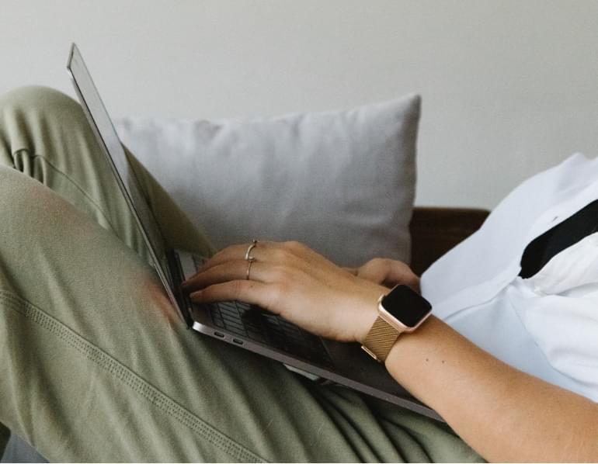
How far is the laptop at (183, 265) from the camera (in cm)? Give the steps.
Endpoints: (71, 45), (436, 419)
Real size ≈ 41.1 cm
Size in the image = √((436 - 71)² + (419 - 45)²) = 523 px
Focal length ≈ 1510 px
Depth = focal length · real size / size in the image = 1510 · 41.1 / 523 = 118.7 cm
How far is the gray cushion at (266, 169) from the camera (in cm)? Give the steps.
Endpoints: (115, 127), (421, 102)
Real size ≈ 31.2 cm
Size in the image = √((421 - 115)² + (127 - 102)²) = 307 px
Depth = focal length · real size / size in the image = 1510 · 31.2 / 307 = 153.5 cm
